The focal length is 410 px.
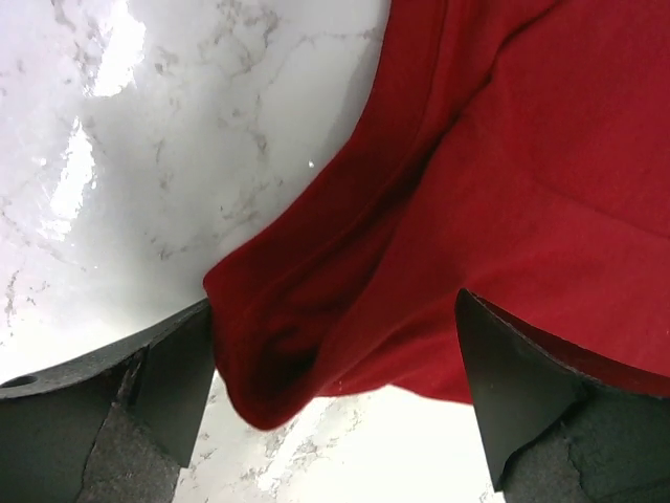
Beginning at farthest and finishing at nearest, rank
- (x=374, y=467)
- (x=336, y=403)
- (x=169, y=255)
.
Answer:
(x=374, y=467) > (x=336, y=403) > (x=169, y=255)

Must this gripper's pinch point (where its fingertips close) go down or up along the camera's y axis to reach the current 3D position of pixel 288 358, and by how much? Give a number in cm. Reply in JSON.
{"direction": "down", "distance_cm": 2.1}

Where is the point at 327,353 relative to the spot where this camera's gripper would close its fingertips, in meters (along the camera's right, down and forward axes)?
(-0.003, 0.015, -0.012)

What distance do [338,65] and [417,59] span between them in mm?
24

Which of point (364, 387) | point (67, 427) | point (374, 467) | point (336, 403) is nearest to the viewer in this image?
point (67, 427)

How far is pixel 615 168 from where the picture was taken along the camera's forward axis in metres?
0.166

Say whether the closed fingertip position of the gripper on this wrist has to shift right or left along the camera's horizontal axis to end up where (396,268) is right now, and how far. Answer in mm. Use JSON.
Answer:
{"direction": "right", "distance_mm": 20}

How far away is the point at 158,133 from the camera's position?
120 millimetres

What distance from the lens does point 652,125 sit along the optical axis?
0.162m

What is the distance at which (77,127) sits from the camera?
0.372 feet

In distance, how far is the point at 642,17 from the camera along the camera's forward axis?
139mm

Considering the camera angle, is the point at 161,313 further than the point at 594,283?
No

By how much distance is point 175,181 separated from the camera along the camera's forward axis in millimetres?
128

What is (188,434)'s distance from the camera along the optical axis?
0.387ft

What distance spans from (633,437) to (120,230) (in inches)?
5.39

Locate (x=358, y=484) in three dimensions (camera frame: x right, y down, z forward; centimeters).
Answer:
(1.0, 13.1, 23.1)

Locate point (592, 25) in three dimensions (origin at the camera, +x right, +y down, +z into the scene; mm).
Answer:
(83, -75, 134)

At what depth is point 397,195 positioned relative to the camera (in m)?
0.143

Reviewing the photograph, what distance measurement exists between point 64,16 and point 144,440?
0.346 ft

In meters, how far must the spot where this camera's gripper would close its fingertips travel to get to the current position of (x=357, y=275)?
0.013

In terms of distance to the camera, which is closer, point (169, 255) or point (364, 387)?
point (169, 255)

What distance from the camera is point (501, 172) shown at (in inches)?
5.50

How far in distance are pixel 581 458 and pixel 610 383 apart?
0.014 meters

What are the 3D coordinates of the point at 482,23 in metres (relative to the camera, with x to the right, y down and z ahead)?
(0.044, -0.071, 0.125)

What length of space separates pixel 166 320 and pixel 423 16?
0.117 m

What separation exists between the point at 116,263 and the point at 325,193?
0.072m

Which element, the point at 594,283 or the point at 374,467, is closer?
the point at 594,283
